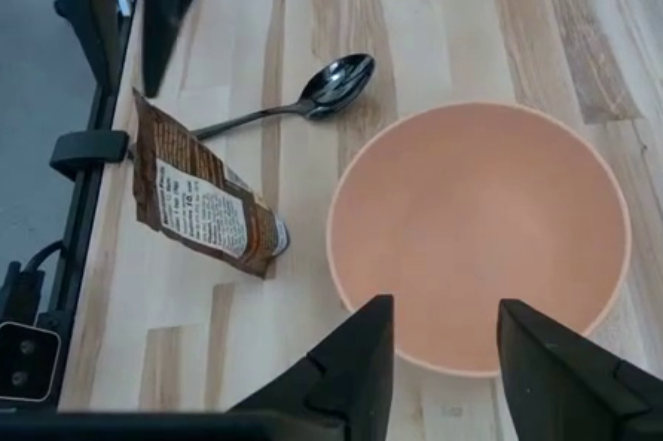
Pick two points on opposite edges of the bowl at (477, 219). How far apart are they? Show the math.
Physical size: about 14.7 cm
Opposite edges: (341, 295), (611, 175)
Apparent size = sqrt((611 - 341)^2 + (295 - 175)^2) = 295 px
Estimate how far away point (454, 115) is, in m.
0.272
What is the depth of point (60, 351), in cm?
31.2
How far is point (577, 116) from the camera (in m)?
0.343
